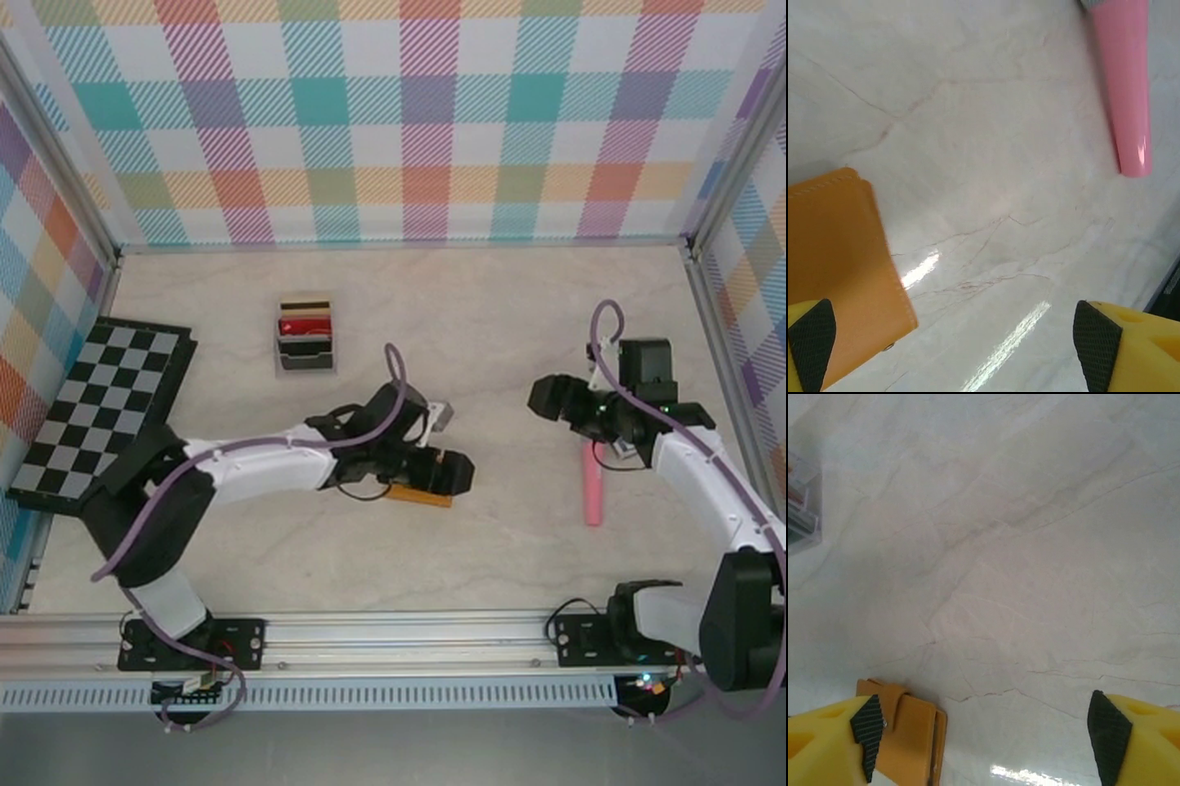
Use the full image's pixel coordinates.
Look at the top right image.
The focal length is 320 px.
horizontal and vertical fingertip correction for the snapped-shut card holder located at (801, 245): 6 cm left, 1 cm up
approach-axis distance from the jaw tips to the snapped-shut card holder located at (801, 245): 3 cm
